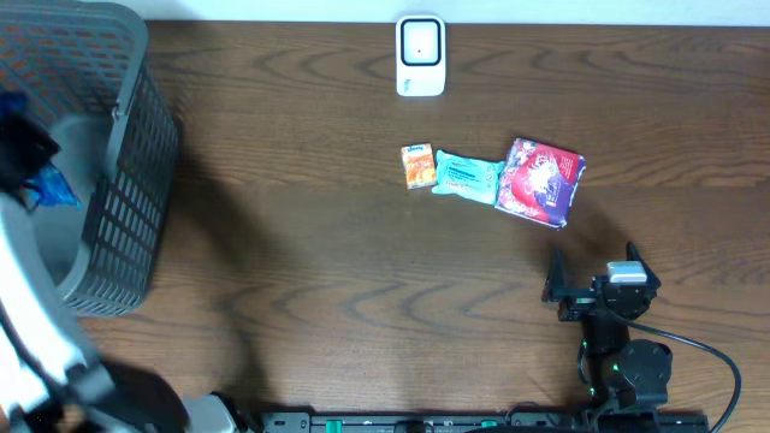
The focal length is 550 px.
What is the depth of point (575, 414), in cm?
71.4
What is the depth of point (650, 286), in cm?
70.5
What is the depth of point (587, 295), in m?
0.699
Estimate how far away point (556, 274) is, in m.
0.720
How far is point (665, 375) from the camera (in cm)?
59.0
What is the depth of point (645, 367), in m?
0.594
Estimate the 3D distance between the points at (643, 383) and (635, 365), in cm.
1.9
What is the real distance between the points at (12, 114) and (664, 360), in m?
0.769
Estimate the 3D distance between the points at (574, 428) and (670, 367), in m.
0.166
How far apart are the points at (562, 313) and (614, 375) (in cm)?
12.4
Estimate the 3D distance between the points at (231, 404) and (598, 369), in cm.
46.3
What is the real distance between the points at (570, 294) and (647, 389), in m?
0.151
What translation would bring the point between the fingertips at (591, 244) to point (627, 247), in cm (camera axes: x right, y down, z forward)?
4.7, 0.3, -0.8
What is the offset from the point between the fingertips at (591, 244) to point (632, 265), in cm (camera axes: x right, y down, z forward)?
5.3, 2.8, -0.9
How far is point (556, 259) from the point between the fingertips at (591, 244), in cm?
6.3
